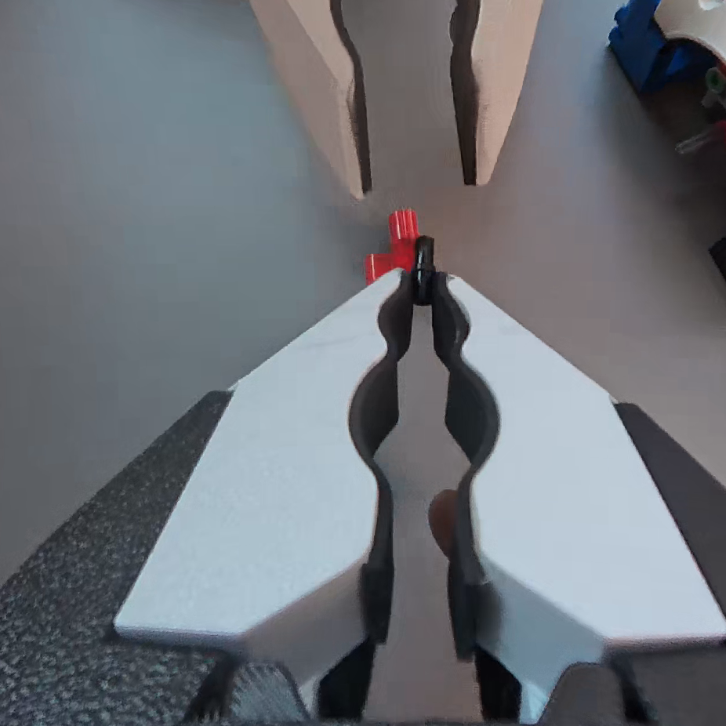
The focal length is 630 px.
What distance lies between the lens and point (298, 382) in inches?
3.94

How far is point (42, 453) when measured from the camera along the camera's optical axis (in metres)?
0.184

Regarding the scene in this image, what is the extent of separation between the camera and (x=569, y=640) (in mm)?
65

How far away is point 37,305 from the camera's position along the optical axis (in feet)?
0.644

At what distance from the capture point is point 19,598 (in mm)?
72

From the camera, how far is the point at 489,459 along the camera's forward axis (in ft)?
0.274

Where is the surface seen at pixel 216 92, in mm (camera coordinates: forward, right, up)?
(209, -46, 89)

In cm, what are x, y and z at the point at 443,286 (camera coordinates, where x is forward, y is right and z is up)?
(12.5, 1.7, 1.6)

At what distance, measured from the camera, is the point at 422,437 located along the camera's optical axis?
172 mm

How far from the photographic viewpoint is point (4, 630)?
6.9 cm

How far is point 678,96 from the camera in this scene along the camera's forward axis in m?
0.189

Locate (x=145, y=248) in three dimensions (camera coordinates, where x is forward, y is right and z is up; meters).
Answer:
(0.197, -0.063, 0.035)
